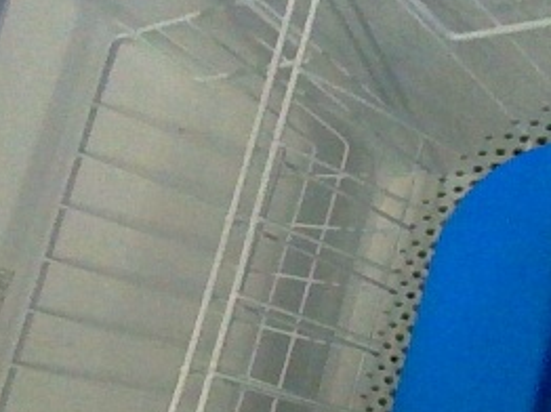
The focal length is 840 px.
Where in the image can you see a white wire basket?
[219,377]

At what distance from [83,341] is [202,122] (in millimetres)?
192

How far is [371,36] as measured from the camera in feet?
1.575

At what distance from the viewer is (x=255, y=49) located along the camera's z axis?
22.22 inches

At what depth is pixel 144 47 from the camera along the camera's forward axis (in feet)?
2.042

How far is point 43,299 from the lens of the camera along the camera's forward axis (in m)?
0.577

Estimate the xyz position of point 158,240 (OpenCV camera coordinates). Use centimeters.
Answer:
(-8.9, 2.7, 63.2)

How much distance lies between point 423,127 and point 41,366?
309 millimetres

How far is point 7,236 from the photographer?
0.561 metres

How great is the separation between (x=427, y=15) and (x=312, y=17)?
0.193ft

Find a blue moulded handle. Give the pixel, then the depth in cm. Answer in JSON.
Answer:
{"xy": [533, 394], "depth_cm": 11.5}

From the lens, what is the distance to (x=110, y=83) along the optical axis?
0.608m

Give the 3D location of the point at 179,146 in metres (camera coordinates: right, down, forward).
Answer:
(-0.074, -0.045, 0.644)

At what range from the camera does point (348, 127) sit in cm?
59.3

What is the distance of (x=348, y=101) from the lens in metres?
0.568
